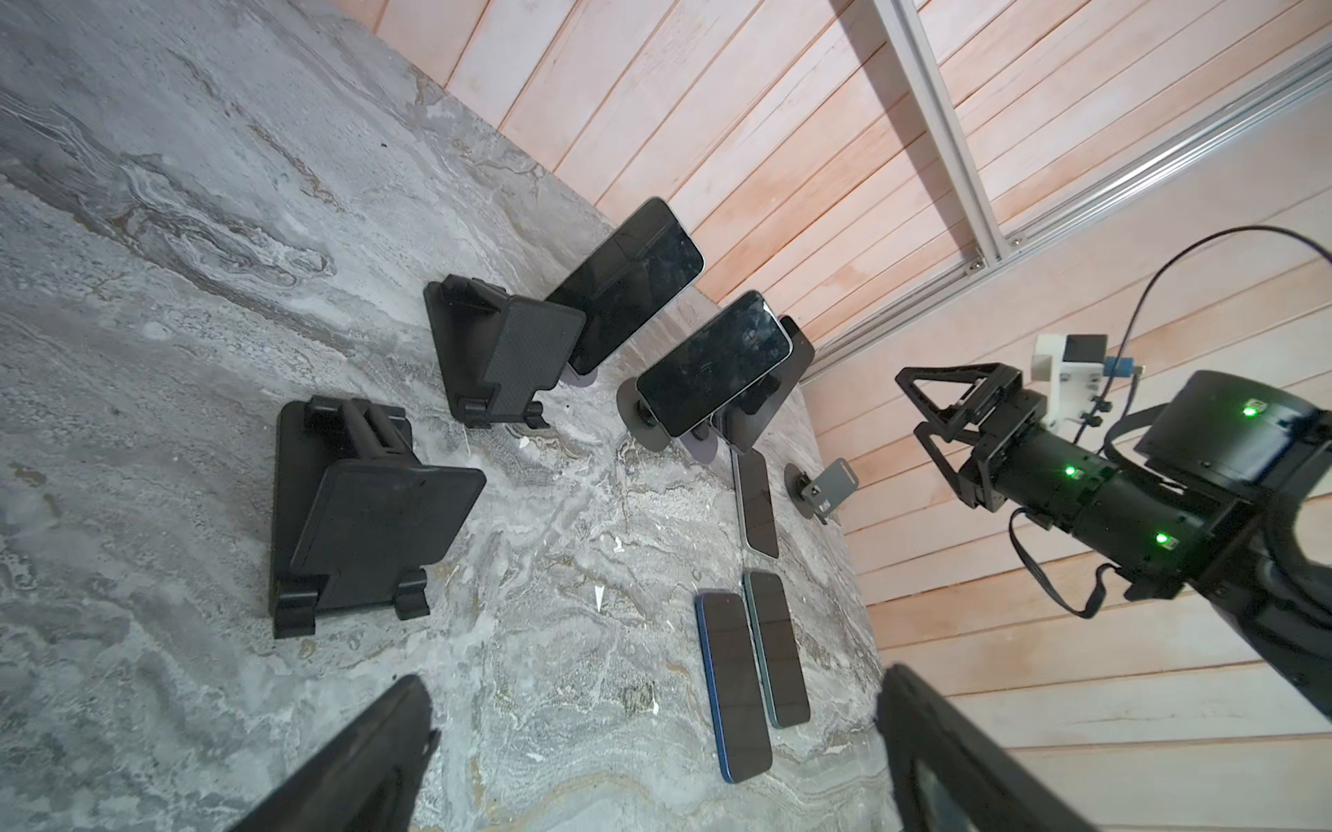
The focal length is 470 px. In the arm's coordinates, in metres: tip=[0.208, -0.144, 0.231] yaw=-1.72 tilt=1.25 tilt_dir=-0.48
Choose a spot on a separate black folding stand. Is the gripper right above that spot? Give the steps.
Separate black folding stand: pixel (368, 509)
Going straight down, the gripper lands at: (322, 768)
Error right in the picture ≈ -0.035 m, ignoring height (the point only appears right of the landing spot because of the viewpoint)
Error up in the picture ≈ 0.085 m
Picture right, in the arm's axes = (cos(yaw), sin(yaw)) = (cos(-1.72), sin(-1.72)) = (-0.149, -0.989)
Picture up, in the arm's axes = (-sin(yaw), cos(yaw)) = (0.989, -0.149)
Move = error right × picture right + error up × picture up = -0.035 × (-0.149, -0.989) + 0.085 × (0.989, -0.149) = (0.089, 0.022) m
Goal = tip + move = (0.208, -0.144) + (0.089, 0.022) = (0.297, -0.122) m
Length of the move = √(0.089² + 0.022²) = 0.092 m
Lined up (within 0.02 m)? 0.092 ≥ 0.02, so no
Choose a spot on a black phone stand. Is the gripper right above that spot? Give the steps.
Black phone stand: pixel (506, 339)
Going straight down, the gripper lands at: (322, 768)
Error right in the picture ≈ 0.009 m
Error up in the picture ≈ 0.222 m
Picture right, in the arm's axes = (cos(yaw), sin(yaw)) = (cos(-1.72), sin(-1.72)) = (-0.149, -0.989)
Picture up, in the arm's axes = (-sin(yaw), cos(yaw)) = (0.989, -0.149)
Move = error right × picture right + error up × picture up = 0.009 × (-0.149, -0.989) + 0.222 × (0.989, -0.149) = (0.218, -0.042) m
Goal = tip + move = (0.208, -0.144) + (0.218, -0.042) = (0.426, -0.186) m
Length of the move = √(0.218² + (-0.042)²) = 0.222 m
Lined up (within 0.02 m)? 0.222 ≥ 0.02, so no
